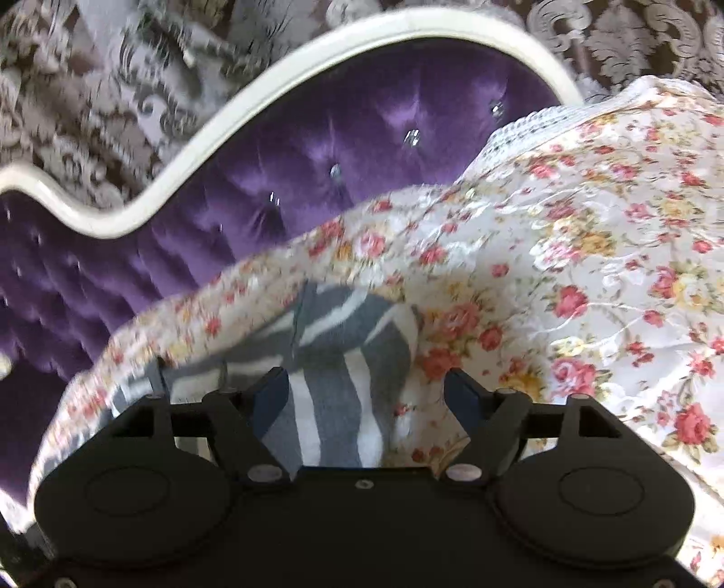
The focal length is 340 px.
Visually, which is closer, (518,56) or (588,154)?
(588,154)

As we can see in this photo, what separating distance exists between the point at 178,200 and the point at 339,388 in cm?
37.6

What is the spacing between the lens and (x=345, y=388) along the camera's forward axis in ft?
0.630

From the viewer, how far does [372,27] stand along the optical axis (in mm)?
276

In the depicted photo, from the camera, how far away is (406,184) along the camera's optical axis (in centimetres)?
35.6

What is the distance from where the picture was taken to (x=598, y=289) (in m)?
0.162

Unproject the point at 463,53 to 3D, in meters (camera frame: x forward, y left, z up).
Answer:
(0.275, -0.101, 0.258)

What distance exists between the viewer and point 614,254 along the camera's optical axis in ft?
0.557

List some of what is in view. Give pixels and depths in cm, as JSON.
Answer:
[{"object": "sweater", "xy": [335, 362], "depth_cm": 21.0}, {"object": "floral bedspread", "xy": [588, 253], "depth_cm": 18.1}]

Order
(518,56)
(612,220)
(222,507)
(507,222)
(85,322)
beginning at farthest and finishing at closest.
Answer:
(85,322)
(518,56)
(507,222)
(612,220)
(222,507)

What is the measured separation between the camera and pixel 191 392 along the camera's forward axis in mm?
267

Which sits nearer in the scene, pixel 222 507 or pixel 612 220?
pixel 222 507

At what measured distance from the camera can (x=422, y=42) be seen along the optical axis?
0.906 feet

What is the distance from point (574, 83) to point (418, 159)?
231 millimetres

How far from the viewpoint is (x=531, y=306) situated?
7.09 inches

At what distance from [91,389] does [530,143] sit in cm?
70.9

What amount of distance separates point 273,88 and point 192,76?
114 mm

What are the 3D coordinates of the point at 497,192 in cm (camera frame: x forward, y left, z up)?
(27.5, -11.6, 9.5)
